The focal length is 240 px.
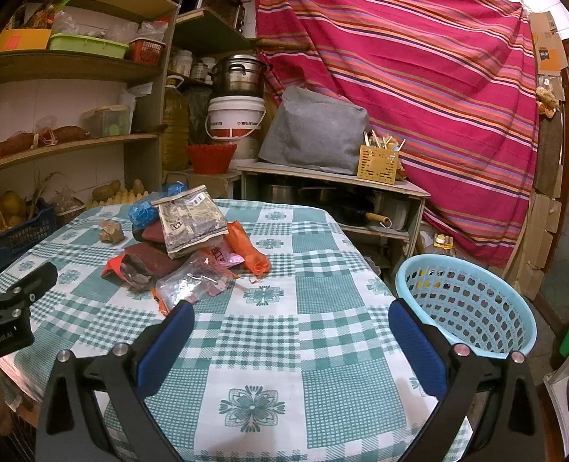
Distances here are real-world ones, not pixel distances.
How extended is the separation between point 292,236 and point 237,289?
7.60 inches

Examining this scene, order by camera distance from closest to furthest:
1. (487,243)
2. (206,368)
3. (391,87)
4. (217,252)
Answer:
(206,368)
(217,252)
(391,87)
(487,243)

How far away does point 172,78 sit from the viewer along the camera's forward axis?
873 mm

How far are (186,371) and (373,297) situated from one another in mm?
227

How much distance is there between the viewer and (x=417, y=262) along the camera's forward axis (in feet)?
1.115

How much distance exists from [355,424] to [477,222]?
1.431 m

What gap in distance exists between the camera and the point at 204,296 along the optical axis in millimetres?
269

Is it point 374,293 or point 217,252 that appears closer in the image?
point 374,293

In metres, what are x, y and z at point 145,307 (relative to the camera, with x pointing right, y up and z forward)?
(-0.165, -0.090, 0.233)

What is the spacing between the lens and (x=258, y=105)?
105.2cm

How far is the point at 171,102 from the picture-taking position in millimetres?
893

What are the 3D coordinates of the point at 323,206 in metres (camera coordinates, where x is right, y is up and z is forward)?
(0.184, 0.116, 1.097)

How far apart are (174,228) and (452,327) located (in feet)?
1.721

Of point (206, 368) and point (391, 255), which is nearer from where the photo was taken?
point (206, 368)

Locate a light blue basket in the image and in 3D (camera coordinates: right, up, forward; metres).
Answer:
[469,305], at (0.348, -0.141, 0.325)

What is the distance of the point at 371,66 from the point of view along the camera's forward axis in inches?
36.96

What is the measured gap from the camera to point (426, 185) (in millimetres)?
1062

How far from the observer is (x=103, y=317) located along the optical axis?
0.201 meters
